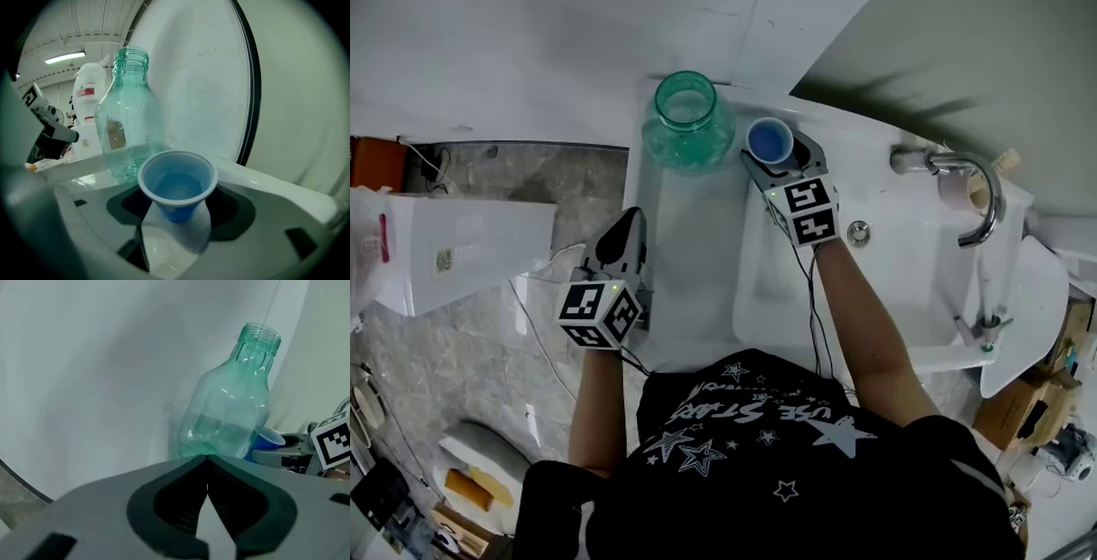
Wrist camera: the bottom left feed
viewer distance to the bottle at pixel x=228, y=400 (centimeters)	17.6
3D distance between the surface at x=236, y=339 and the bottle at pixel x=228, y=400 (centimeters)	18.6
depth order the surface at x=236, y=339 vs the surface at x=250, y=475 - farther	surface at x=236, y=339
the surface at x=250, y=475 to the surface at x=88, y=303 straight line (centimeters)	43.4
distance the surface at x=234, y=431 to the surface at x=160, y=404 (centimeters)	19.3
